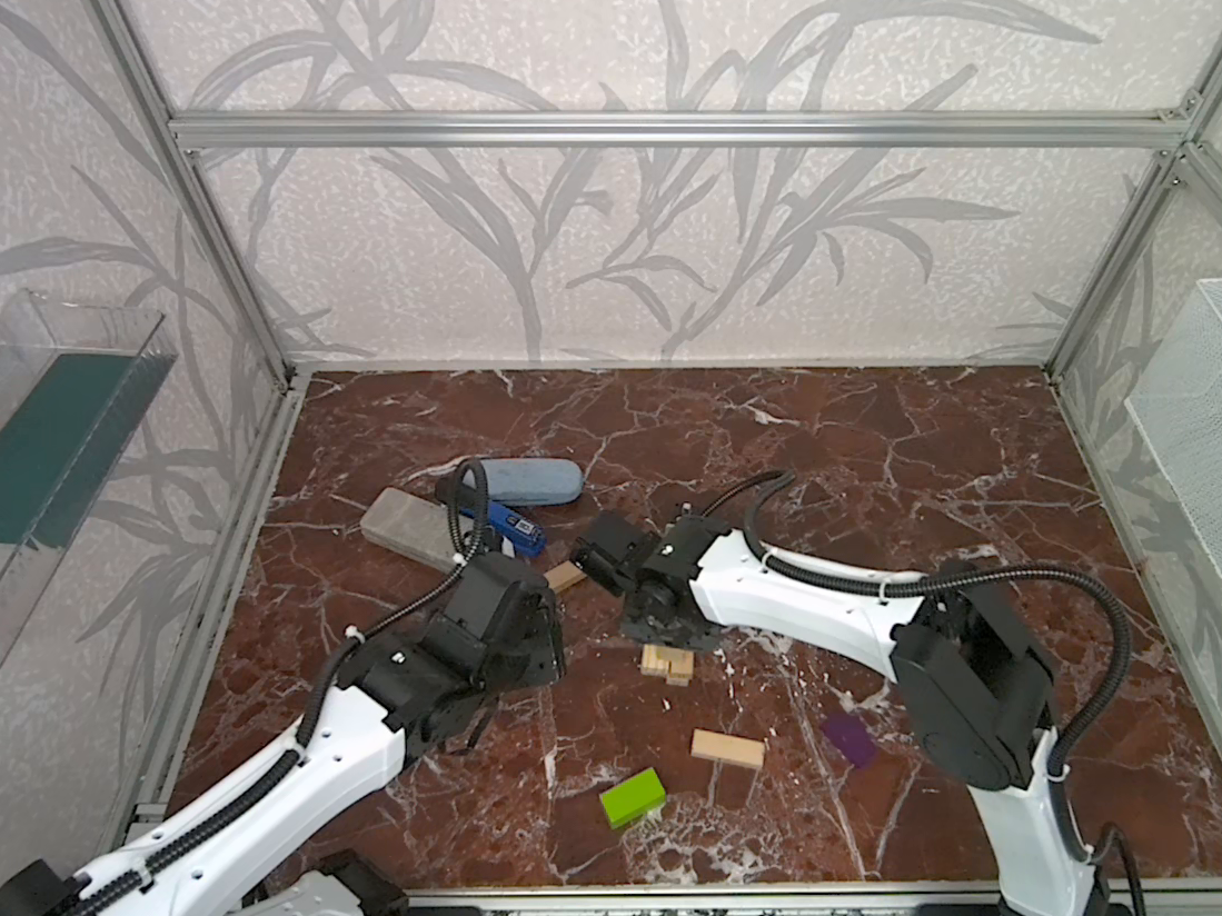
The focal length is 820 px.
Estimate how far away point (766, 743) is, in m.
0.878
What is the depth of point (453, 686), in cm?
57.4
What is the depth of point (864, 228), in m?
1.111
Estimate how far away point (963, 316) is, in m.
1.229
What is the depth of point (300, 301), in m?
1.185
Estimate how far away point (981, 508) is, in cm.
108.4
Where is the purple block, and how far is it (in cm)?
(858, 744), 87.9 cm
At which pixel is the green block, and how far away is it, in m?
(638, 796), 0.826 m
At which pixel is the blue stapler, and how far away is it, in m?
(462, 497), 1.039 m
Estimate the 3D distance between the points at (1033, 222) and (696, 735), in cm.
80.5
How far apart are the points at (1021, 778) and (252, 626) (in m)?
0.832
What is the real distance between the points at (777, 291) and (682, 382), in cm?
19.2
